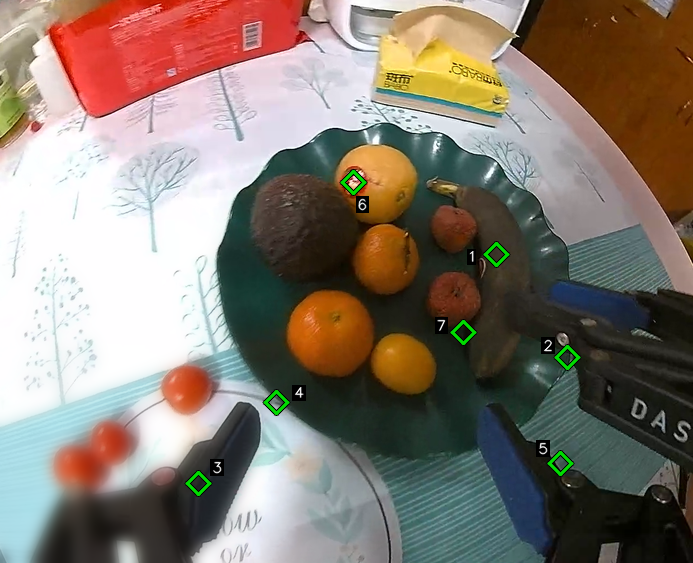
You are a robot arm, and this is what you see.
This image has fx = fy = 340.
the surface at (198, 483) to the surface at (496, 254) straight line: 7.7in
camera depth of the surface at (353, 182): 7.7in
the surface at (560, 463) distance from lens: 6.7in
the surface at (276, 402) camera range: 7.0in
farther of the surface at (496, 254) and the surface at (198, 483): the surface at (496, 254)
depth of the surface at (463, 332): 7.7in
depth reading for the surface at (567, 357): 6.8in
